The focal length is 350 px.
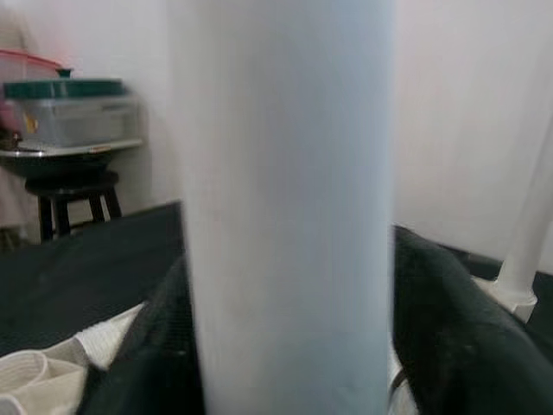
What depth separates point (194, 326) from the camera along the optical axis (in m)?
0.062

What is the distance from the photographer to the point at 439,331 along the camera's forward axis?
64mm

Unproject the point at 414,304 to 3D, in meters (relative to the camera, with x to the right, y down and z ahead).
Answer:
(0.027, 0.019, 0.070)

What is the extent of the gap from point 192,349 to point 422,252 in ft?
0.162

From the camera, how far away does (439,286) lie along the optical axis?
66 millimetres

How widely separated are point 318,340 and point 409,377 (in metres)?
0.029

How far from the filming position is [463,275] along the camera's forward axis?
67 millimetres

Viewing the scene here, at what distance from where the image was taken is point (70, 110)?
86.6cm

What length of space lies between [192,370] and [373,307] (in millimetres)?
33

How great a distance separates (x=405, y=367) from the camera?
0.071 meters

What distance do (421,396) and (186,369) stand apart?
0.044 metres

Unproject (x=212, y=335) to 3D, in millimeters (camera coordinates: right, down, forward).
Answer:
(-11, 21, 57)

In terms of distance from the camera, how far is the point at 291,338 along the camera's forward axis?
0.055 m

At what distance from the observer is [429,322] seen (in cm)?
6.6

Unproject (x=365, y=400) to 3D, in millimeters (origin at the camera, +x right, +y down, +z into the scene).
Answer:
(15, 33, 59)

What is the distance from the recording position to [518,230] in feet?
1.222
